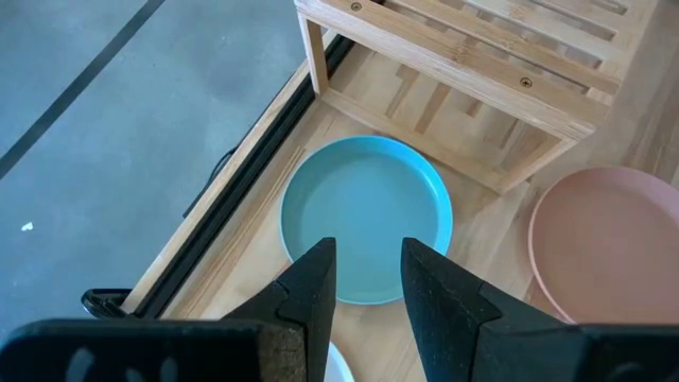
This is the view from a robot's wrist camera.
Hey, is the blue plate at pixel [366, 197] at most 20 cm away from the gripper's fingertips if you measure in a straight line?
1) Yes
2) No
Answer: 2
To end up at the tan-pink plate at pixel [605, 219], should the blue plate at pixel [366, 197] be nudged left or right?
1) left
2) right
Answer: 2
